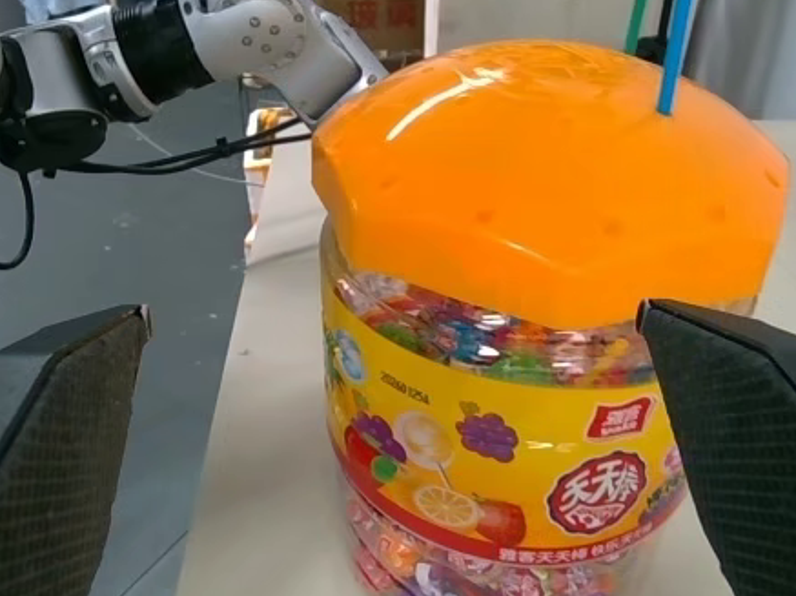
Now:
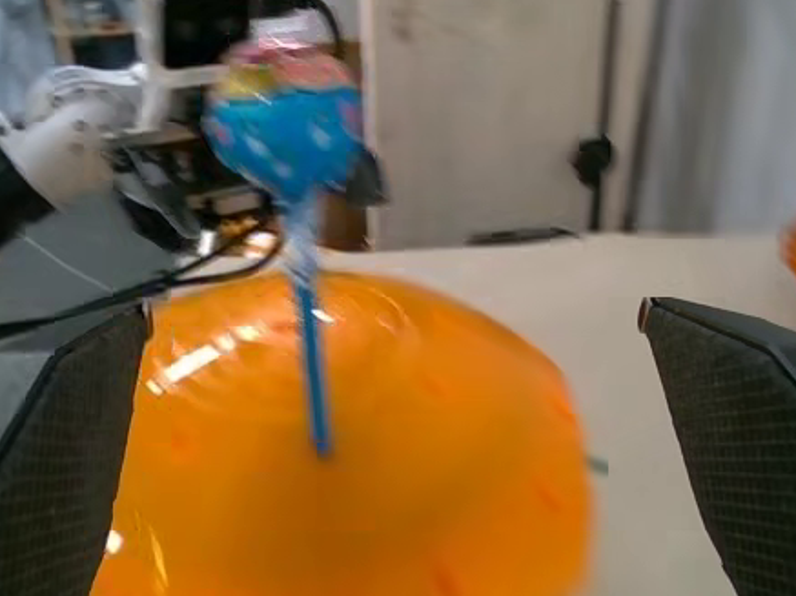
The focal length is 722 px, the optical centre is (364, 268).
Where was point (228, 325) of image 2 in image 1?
[439, 88]
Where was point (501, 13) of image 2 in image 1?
out of view
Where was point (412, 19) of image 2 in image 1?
out of view
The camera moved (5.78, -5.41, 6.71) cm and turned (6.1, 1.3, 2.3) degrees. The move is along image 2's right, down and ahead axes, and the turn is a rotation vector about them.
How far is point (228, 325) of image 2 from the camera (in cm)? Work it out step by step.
Match in image 1: (439, 88)
Lens distortion: small
Without the rotation = (439, 88) rotated by (-6.1, -1.3, -2.3) degrees = (416, 166)
Disparity in x = 416 − 228 = 188 px
Pixels from centre = 416 − 364 = 52 px
Depth = (focal length × move right − pixels from centre × move ahead) / disparity = (722 × 5.78 − 52 × 6.71) / 188 = (4173.16 − 348.92) / 188 = 3824.24 / 188 = 20.3 cm
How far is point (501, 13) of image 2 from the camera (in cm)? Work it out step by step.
Match in image 1: out of view, so can't triangulate
Estimated depth ≈ 89.7 cm
